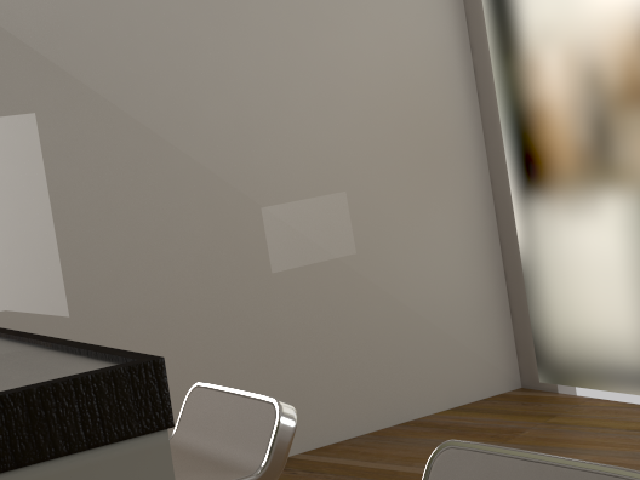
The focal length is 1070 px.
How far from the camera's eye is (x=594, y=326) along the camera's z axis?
5.10 metres

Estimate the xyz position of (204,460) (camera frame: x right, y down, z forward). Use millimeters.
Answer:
(-221, 417, 2053)

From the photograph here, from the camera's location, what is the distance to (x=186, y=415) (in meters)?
2.23

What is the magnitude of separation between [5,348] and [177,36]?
147 inches

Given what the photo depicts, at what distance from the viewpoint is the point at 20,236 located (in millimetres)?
4220

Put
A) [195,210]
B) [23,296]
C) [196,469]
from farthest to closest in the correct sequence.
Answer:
[195,210] > [23,296] > [196,469]

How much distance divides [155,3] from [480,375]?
7.99 feet

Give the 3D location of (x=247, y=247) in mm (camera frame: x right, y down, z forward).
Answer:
(-322, 35, 4778)

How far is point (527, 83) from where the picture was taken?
5.18 m

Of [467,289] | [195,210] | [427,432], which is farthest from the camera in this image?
[467,289]

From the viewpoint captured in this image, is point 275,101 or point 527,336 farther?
point 527,336

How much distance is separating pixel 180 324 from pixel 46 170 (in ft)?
2.87

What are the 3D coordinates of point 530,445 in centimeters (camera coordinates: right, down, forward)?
(86, 84, 456)

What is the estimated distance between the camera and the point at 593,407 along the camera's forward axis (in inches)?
198

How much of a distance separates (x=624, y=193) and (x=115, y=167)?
2210 mm

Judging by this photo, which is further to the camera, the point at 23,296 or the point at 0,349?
the point at 23,296

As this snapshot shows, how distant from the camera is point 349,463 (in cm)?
463

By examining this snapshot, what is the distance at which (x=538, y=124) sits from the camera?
5167 mm

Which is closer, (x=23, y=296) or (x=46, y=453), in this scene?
(x=46, y=453)

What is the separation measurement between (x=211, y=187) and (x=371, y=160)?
34.2 inches

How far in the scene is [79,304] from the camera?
4.35 metres

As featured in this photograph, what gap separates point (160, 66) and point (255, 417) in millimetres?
2839

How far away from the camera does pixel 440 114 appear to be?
5.38m
